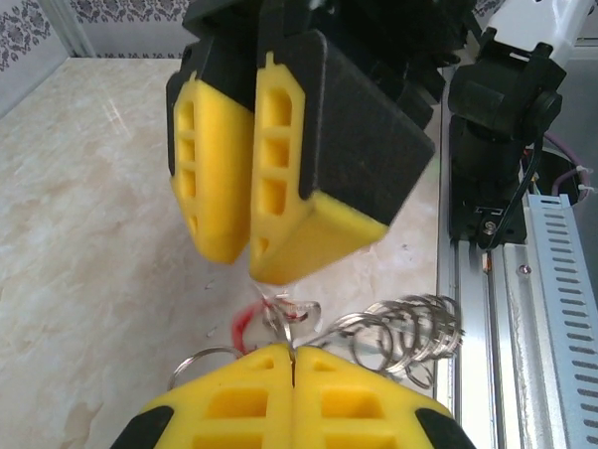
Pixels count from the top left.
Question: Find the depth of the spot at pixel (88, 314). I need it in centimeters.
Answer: ~38.4 cm

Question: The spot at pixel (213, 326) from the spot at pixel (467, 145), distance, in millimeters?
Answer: ~308 mm

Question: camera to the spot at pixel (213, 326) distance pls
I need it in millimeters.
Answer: ~362 mm

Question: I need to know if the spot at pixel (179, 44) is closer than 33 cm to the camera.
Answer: no

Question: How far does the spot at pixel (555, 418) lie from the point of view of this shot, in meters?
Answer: ~0.286 m

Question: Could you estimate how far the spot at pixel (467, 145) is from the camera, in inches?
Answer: ~15.7 in

